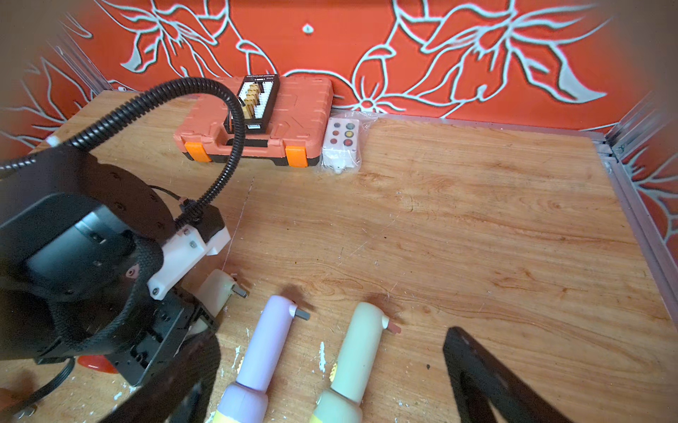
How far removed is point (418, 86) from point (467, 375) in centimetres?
49.3

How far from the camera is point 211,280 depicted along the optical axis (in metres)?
0.306

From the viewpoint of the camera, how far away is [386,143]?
45.6cm

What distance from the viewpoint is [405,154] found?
1.430 feet

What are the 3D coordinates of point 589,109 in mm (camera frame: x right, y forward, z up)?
(466, 426, 162)

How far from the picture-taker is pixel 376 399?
25.2 cm

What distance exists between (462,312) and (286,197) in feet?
0.972

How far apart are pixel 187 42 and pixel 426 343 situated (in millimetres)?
699

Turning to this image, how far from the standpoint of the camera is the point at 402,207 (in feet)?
1.232

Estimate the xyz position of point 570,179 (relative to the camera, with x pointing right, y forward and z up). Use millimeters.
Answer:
(384, 379, 40)

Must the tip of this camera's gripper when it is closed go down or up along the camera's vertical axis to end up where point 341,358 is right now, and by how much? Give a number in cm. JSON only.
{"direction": "down", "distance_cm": 9.8}

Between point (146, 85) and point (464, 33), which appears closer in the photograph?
point (464, 33)

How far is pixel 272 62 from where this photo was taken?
20.16 inches

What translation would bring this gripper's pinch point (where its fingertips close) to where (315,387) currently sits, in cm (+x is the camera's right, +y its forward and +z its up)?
(-1.8, 16.7, -13.7)

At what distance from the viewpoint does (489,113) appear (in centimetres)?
47.3

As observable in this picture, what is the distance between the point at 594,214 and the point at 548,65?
0.238m

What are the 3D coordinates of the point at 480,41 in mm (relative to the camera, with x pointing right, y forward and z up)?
(250, 397, 258)

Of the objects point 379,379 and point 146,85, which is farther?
point 146,85

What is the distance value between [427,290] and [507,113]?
1.262ft

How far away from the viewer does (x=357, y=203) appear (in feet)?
1.268

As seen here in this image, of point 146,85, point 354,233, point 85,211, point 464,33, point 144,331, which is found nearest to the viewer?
point 85,211

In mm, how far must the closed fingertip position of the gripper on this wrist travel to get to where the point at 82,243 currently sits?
152

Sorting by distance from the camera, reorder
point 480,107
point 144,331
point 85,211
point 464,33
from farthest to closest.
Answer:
1. point 480,107
2. point 464,33
3. point 144,331
4. point 85,211

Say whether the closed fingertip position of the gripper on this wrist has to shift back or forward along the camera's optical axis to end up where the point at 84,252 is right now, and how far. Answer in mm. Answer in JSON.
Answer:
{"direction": "forward", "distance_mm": 43}

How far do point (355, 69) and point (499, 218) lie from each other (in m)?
0.363

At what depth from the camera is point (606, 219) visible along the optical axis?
33.9 cm

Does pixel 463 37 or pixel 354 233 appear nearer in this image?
pixel 354 233
